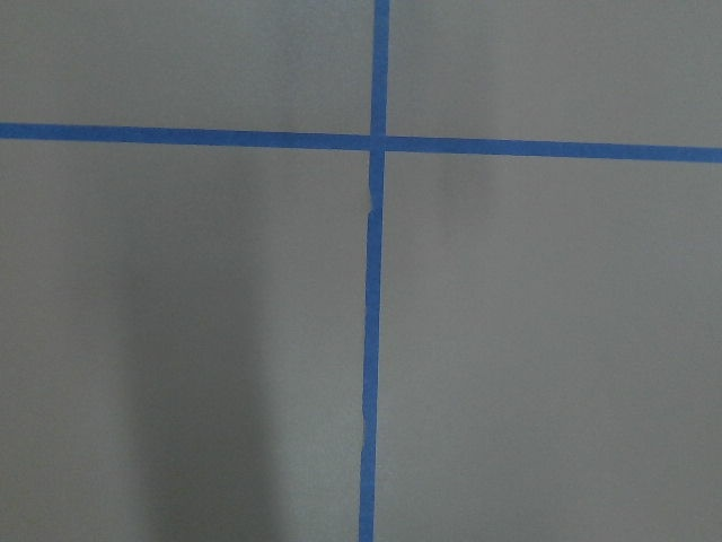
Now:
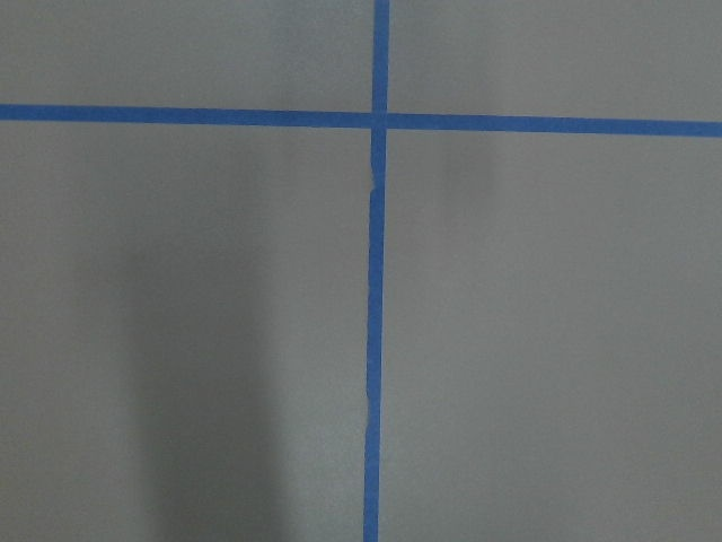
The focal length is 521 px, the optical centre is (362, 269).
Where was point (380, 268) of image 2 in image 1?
[377, 288]
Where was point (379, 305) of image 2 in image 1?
[376, 325]
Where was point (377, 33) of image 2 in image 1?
[376, 56]
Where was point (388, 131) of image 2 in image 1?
[386, 153]
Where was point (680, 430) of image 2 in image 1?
[672, 450]
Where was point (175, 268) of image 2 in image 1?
[173, 287]
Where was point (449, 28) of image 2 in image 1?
[447, 53]
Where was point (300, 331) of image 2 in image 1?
[297, 350]
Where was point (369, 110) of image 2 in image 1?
[368, 132]
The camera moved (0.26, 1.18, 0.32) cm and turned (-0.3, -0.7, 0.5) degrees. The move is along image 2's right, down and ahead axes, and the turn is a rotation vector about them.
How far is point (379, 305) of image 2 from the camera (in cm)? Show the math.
Match in image 1: (376, 325)
Lens distortion: small
Without the rotation = (376, 325) rotated by (0.3, 0.7, -0.5) degrees = (383, 322)
Parallax in y = 322 − 305 = 17 px
Pixels from centre = 322 − 269 = 53 px
Depth = (focal length × move down − pixels from centre × move ahead) ÷ parallax = (521 × 1.18 − 53 × 0.32) ÷ 17 = (614.78 − 16.96) ÷ 17 = 597.82 ÷ 17 = 35.2 cm
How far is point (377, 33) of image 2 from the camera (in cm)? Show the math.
Match in image 1: (376, 56)
Lens distortion: small
Without the rotation = (376, 56) rotated by (0.3, 0.7, -0.5) degrees = (381, 53)
Parallax in y = 53 − 33 = 20 px
Pixels from centre = 53 − 269 = -216 px
Depth = (focal length × move down − pixels from centre × move ahead) ÷ parallax = (521 × 1.18 − (-216) × 0.32) ÷ 20 = (614.78 − (-69.12)) ÷ 20 = 683.9 ÷ 20 = 34.2 cm
